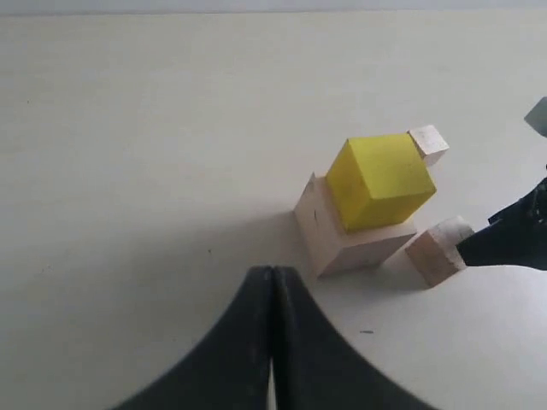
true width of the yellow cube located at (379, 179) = 3.2 in
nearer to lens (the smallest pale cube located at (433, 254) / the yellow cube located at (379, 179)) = the yellow cube
